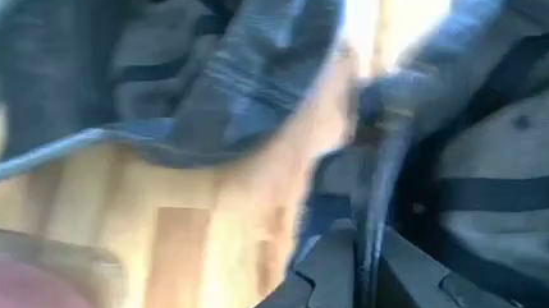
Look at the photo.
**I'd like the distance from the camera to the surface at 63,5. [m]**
0.312

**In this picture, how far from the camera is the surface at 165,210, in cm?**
27.3

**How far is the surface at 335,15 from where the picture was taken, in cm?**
22.5

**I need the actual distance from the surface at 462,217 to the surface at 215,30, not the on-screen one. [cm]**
18.5

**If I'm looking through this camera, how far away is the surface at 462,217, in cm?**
18.9

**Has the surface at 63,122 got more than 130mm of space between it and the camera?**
Yes.

